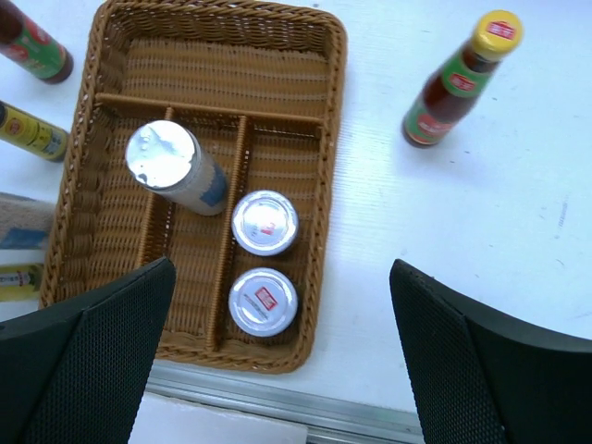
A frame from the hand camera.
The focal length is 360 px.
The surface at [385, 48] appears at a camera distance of 18.0 inches.
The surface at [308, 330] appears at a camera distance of 14.4 inches.
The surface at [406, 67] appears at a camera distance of 17.8 inches.
